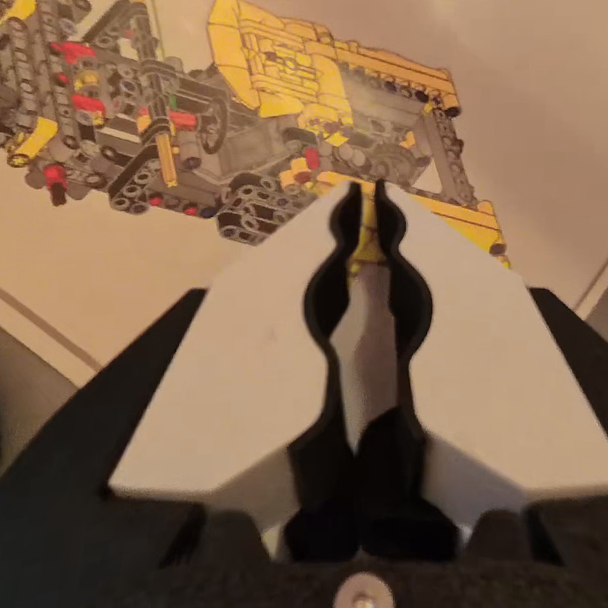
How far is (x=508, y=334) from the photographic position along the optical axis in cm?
8.3

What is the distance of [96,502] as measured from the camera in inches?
2.75

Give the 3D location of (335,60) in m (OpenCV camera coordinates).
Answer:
(0.011, -0.074, 0.151)

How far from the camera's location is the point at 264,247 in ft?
0.361

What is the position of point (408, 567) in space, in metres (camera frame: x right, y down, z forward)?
(0.011, 0.026, 0.055)

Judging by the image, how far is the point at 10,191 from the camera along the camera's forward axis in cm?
15.4

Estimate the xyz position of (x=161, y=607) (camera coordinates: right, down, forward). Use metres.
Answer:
(-0.012, 0.028, 0.056)

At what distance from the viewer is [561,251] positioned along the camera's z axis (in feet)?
0.477

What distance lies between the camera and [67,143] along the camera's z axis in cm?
15.3

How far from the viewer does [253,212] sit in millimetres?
151

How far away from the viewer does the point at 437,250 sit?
102mm

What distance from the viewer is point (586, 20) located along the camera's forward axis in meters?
0.146
